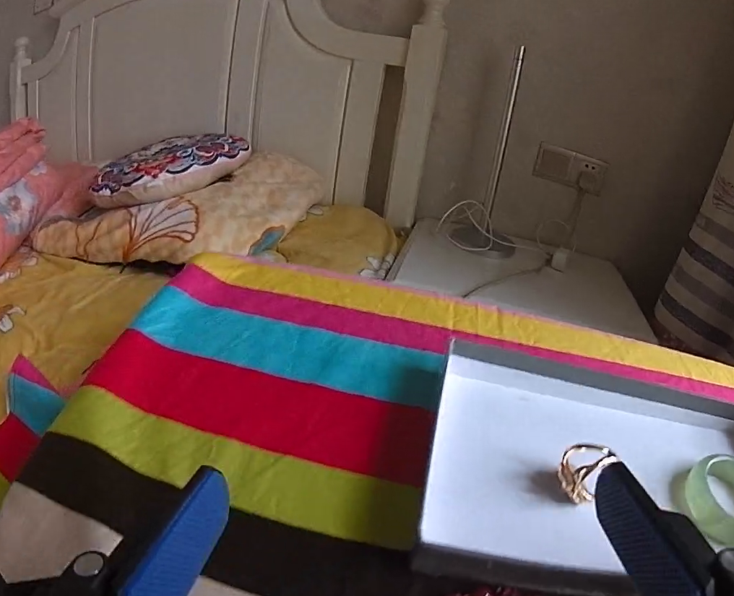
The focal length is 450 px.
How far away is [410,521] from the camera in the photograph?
215 mm

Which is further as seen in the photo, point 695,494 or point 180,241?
point 180,241

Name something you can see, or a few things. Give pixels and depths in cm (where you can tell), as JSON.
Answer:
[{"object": "grey-rimmed white tray", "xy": [573, 376], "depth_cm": 30.5}, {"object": "white nightstand", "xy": [515, 274], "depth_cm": 85.0}, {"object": "green jade bangle", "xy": [731, 500]}, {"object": "striped cloth", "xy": [284, 376], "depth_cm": 31.0}]

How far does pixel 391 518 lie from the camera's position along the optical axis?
0.709 ft

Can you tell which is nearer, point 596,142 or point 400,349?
point 400,349

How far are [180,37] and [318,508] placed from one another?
1229mm

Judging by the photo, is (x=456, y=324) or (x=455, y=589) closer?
(x=455, y=589)

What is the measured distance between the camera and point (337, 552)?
19.5 centimetres

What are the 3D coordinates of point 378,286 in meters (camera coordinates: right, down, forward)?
(0.011, -0.011, 0.438)

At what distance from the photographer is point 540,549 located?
0.644 feet

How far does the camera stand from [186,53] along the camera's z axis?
39.55 inches

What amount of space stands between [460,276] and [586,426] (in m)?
0.54

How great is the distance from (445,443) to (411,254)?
650 millimetres

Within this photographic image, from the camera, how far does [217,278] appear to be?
0.41m

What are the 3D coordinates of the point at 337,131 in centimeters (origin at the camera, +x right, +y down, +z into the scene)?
(-7.6, -40.1, 102.3)

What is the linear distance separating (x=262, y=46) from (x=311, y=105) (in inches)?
8.22

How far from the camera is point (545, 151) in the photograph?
957mm

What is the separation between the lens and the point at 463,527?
0.21m
